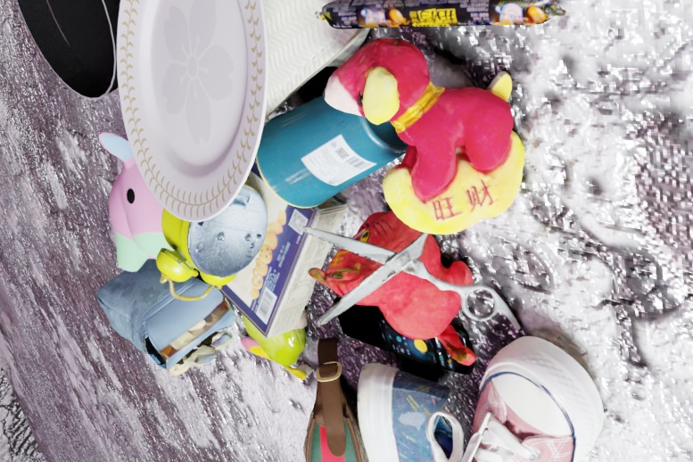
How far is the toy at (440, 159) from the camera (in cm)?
50.6
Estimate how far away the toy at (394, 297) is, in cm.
61.2
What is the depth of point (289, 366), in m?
0.92
